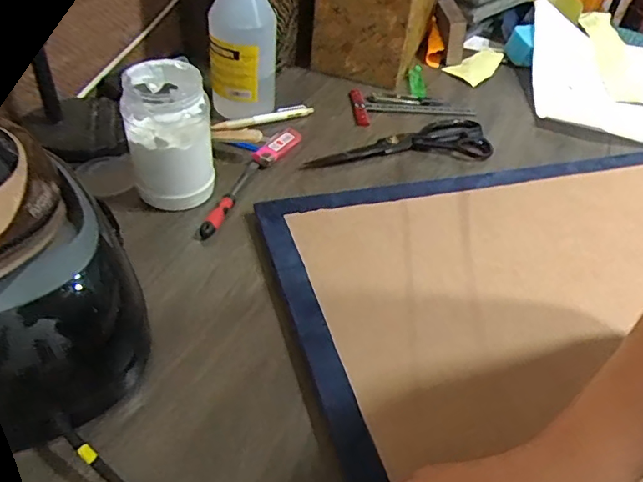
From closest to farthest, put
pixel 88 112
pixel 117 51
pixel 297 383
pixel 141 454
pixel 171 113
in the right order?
pixel 141 454, pixel 297 383, pixel 171 113, pixel 88 112, pixel 117 51

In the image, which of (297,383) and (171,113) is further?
(171,113)

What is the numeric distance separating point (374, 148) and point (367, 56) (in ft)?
0.603

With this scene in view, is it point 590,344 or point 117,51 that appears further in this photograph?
point 117,51

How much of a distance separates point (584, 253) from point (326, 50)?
1.455 ft

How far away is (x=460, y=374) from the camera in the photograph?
0.394 m

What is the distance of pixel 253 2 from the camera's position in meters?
0.568

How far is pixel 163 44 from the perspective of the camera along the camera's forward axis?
71.5 cm

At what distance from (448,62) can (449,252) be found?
1.459ft

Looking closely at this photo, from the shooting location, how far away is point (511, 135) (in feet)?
2.264

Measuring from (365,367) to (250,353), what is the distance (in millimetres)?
88

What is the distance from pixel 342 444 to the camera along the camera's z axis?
13.74 inches

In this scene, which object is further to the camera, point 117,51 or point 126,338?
point 117,51

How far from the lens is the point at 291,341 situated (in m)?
0.407

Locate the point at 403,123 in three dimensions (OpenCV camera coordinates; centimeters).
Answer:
(10.8, -15.5, 68.6)

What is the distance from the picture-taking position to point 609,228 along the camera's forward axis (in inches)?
21.34

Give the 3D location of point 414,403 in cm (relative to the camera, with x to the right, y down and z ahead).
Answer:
(6.6, 11.6, 37.3)

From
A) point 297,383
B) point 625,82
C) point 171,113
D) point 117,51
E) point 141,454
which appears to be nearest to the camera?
point 141,454

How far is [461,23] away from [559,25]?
10.12 inches

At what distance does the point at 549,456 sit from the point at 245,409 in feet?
0.654

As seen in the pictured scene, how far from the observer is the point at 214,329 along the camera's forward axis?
0.414 meters

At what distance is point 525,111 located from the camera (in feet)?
2.408

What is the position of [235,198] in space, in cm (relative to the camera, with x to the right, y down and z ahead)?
(-8.8, -4.4, 53.4)
